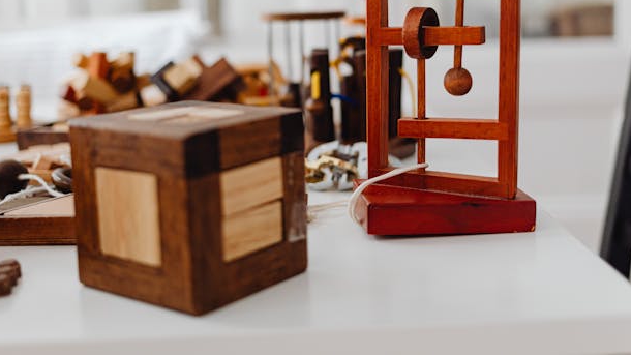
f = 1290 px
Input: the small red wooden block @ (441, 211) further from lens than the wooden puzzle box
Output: yes
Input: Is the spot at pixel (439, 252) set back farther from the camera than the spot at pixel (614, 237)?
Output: no
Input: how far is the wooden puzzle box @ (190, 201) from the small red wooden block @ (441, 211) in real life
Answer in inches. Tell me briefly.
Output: Around 7.6 in.
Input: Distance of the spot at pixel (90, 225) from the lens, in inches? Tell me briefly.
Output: Somewhere near 28.6 in.
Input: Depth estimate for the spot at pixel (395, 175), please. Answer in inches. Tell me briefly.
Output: Around 33.2 in.
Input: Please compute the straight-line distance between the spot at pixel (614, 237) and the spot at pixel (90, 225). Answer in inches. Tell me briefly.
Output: Somewhere around 22.0 in.
